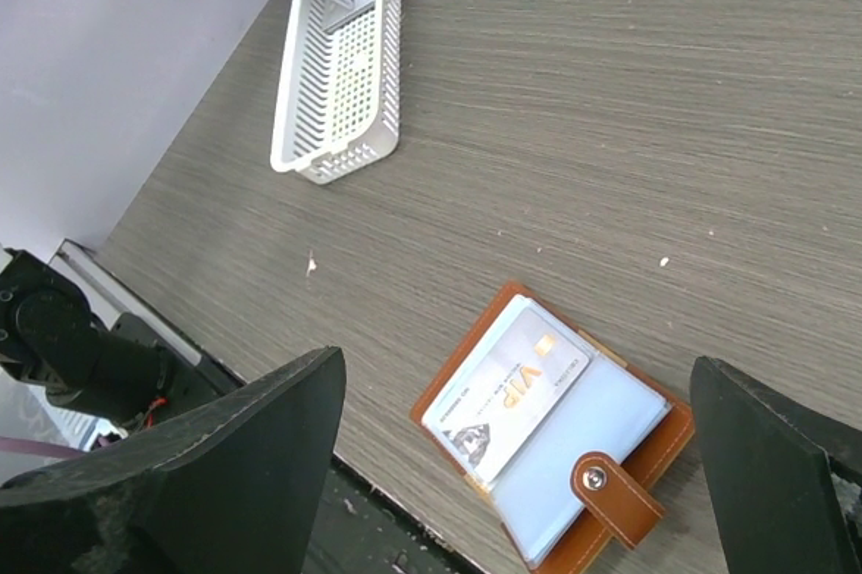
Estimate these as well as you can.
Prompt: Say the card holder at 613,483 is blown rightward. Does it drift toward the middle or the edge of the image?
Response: the edge

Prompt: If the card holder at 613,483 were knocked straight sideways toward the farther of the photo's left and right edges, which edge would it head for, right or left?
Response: left

